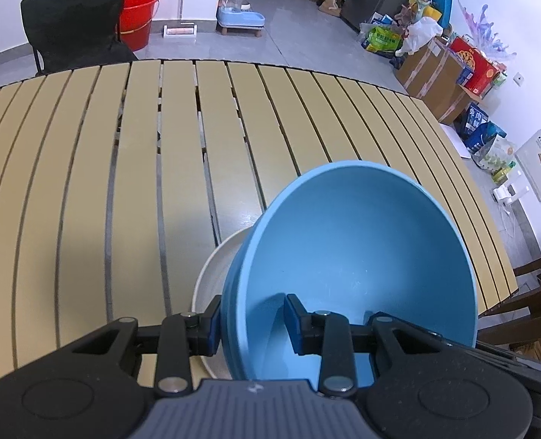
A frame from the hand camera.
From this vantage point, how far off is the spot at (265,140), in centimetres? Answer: 38.0 centimetres.
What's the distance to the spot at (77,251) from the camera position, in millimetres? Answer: 239 millimetres.
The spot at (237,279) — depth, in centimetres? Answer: 10.1 centimetres.
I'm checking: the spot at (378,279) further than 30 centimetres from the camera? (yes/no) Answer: No.
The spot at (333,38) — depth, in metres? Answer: 1.938 metres.
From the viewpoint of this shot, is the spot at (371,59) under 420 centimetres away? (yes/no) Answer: Yes.
